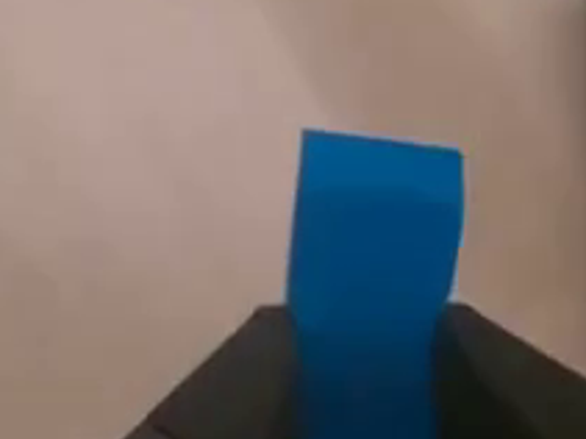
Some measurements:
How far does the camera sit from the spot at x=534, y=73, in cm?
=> 25.4 cm.
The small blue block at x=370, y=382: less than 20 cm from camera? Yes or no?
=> Yes.
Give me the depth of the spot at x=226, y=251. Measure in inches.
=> 9.2 in.
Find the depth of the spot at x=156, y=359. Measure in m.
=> 0.228 m.
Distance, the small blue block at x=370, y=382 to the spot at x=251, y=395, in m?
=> 0.028 m.
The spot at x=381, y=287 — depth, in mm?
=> 101 mm.
